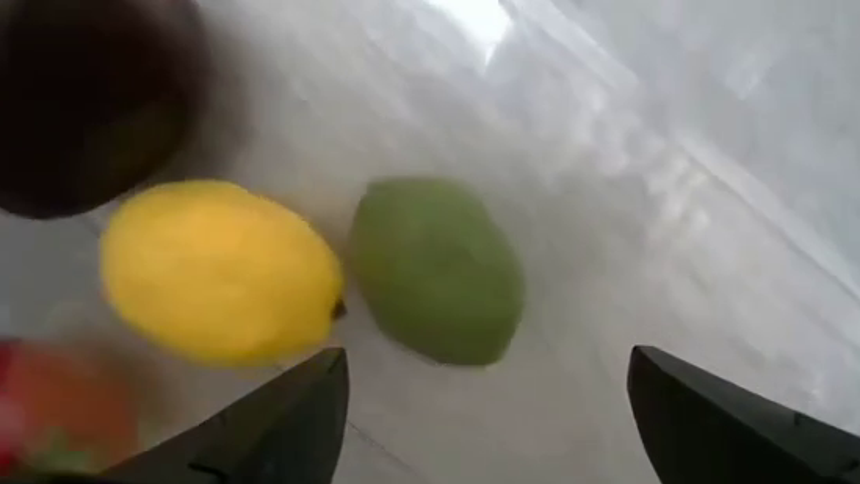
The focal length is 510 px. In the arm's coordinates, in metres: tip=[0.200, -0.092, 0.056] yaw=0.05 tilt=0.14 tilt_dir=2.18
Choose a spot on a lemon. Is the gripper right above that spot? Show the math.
Lemon: pixel (221, 270)
Spot straight below the gripper: (489, 296)
Offset right in the image ≈ -0.064 m
Offset up in the image ≈ 0.019 m
Image right, in the arm's axes = (cos(yaw), sin(yaw)) = (cos(0.05), sin(0.05)) = (0.999, 0.050)
Image up, in the arm's axes = (-sin(yaw), cos(yaw)) = (-0.050, 0.999)
Move = offset right · image right + offset up · image up = -0.064 · (0.999, 0.050) + 0.019 · (-0.050, 0.999) = (-0.065, 0.016) m
New position = tip + move = (0.200, -0.092) + (-0.065, 0.016) = (0.135, -0.076) m
Length of the move = √((-0.065)² + 0.016²) = 0.067 m
Lined up (within 0.02 m)? 0.067 ≥ 0.02, so no
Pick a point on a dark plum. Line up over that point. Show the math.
Dark plum: pixel (60, 94)
Spot straight below the gripper: (489, 296)
Offset right in the image ≈ -0.095 m
Offset up in the image ≈ 0.059 m
Image right, in the arm's axes = (cos(yaw), sin(yaw)) = (cos(0.05), sin(0.05)) = (0.999, 0.050)
Image up, in the arm's axes = (-sin(yaw), cos(yaw)) = (-0.050, 0.999)
Move = offset right · image right + offset up · image up = -0.095 · (0.999, 0.050) + 0.059 · (-0.050, 0.999) = (-0.098, 0.054) m
New position = tip + move = (0.200, -0.092) + (-0.098, 0.054) = (0.102, -0.038) m
Length of the move = √((-0.098)² + 0.054²) = 0.112 m
Lined up before the move (within 0.02 m)? 0.112 ≥ 0.02, so no
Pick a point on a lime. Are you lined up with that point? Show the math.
Lime: pixel (436, 270)
Spot straight below the gripper: (489, 296)
Offset right in the image ≈ -0.018 m
Offset up in the image ≈ 0.009 m
Image right, in the arm's axes = (cos(yaw), sin(yaw)) = (cos(0.05), sin(0.05)) = (0.999, 0.050)
Image up, in the arm's axes = (-sin(yaw), cos(yaw)) = (-0.050, 0.999)
Move = offset right · image right + offset up · image up = -0.018 · (0.999, 0.050) + 0.009 · (-0.050, 0.999) = (-0.018, 0.008) m
New position = tip + move = (0.200, -0.092) + (-0.018, 0.008) = (0.182, -0.084) m
Length of the move = √((-0.018)² + 0.008²) = 0.01970 m
Lined up (within 0.02 m)? 0.01970 < 0.02, so yes
